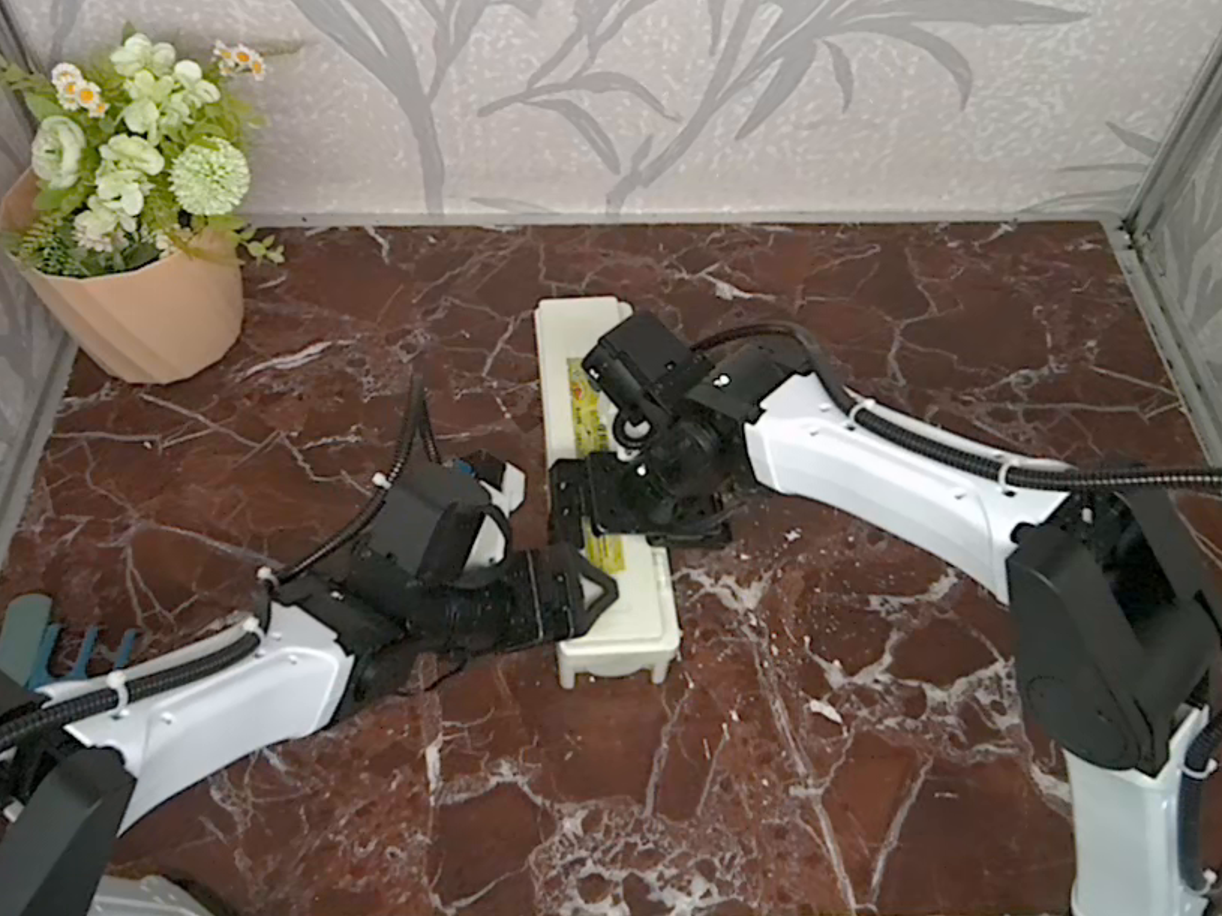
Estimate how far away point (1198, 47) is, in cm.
110.9
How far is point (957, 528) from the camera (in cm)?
55.1
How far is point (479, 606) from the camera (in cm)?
75.7
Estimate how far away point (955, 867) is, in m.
0.813
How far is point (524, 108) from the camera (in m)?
1.166
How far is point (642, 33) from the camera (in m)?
1.097
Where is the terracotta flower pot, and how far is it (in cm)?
(177, 315), 97.0 cm
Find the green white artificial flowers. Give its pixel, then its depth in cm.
(137, 162), 88.0 cm
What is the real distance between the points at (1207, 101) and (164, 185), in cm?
100.7
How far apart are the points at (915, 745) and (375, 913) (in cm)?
42.8
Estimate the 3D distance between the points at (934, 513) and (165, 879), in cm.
50.5
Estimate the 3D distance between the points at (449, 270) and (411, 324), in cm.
8.4
